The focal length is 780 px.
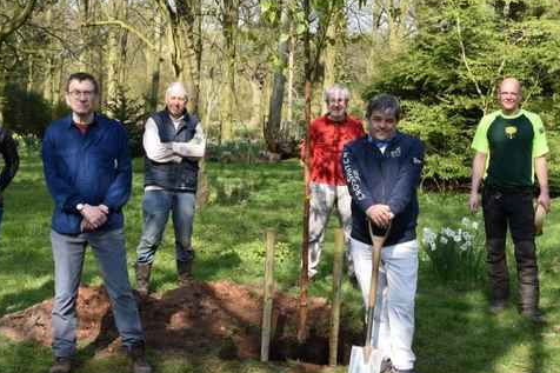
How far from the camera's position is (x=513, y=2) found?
58.9 feet

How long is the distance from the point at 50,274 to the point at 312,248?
275 centimetres

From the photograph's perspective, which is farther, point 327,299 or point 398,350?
point 327,299

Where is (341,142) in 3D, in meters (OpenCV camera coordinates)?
(0.55, -0.39, 6.90)

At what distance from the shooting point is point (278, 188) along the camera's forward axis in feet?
50.4

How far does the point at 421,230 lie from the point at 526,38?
6.93 meters

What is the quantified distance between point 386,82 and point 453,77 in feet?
4.63

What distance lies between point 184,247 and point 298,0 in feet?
8.34

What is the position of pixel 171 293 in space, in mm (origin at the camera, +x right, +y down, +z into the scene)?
(-914, 899, 6501)

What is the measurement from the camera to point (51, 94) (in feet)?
114

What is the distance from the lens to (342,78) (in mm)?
29383

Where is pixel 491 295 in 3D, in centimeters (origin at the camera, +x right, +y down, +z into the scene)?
(191, 99, 697)

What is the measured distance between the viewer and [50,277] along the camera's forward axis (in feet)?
25.8

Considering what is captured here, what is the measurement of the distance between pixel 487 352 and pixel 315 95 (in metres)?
20.0

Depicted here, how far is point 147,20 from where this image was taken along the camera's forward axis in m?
24.9

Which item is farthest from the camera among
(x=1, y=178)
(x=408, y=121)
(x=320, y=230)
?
(x=408, y=121)

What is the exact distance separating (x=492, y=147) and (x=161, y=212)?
280 centimetres

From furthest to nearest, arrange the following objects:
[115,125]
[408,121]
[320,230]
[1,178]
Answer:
[408,121] > [320,230] > [1,178] > [115,125]

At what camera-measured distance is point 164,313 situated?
6.13 metres

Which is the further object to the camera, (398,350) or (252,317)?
(252,317)

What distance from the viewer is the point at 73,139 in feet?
15.6

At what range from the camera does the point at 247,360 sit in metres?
5.36

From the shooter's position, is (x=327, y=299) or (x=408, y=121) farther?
(x=408, y=121)
